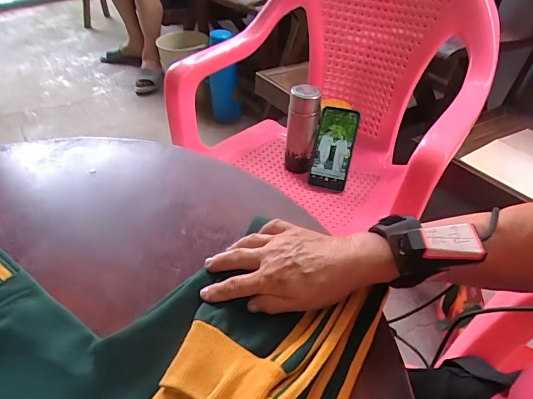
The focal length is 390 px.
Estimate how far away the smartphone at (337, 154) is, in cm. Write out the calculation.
Edges: (342, 108), (324, 188)
Physical span across the line of sight ~ 16.9 cm
Apparent span = sqrt((342 - 324)**2 + (188 - 108)**2) = 82 px
Distance = focal length * physical span / apparent span = 390 * 16.9 / 82 = 80.4 cm
